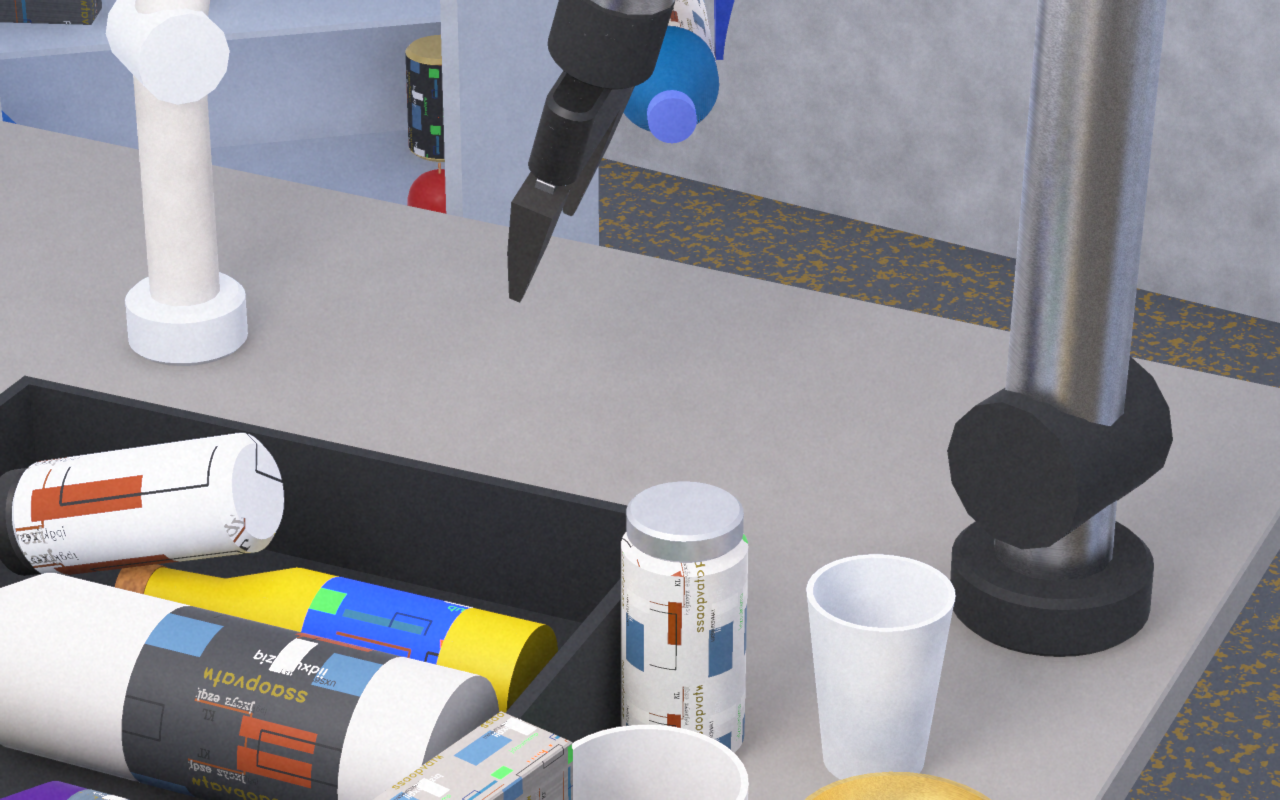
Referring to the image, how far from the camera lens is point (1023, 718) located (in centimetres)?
161.3

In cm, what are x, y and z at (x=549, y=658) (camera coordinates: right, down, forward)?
(-4.5, 12.9, 159.3)

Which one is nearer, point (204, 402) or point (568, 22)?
point (568, 22)

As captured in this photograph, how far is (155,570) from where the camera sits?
164.8 cm

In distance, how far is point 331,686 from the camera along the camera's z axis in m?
1.477

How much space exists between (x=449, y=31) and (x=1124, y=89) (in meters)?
1.060

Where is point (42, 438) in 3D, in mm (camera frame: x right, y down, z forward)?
(-333, 21, 1785)

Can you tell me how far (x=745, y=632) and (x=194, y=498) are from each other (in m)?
0.281

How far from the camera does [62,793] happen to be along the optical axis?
1.435 m

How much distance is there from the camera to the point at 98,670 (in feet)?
4.955

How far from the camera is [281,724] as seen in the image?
1.475m

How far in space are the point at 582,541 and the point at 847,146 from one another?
2581 millimetres

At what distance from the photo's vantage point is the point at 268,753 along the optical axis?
1.477 m

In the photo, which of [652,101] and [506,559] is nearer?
[506,559]

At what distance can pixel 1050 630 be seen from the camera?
1652 millimetres

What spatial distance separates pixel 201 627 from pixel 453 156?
1091 millimetres

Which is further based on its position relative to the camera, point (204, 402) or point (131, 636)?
point (204, 402)

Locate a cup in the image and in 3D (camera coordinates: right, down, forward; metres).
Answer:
[877, 660], at (0.112, 0.123, 1.514)
